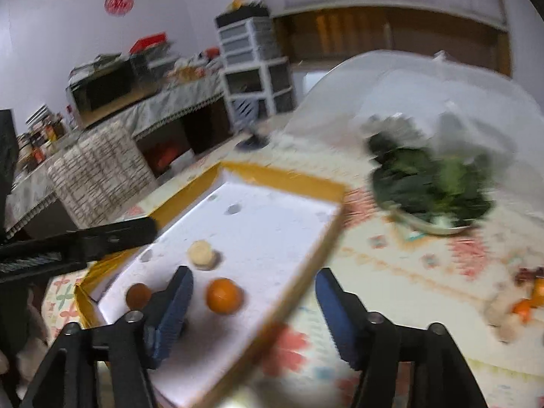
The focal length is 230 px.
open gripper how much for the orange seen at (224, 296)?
3.6 centimeters.
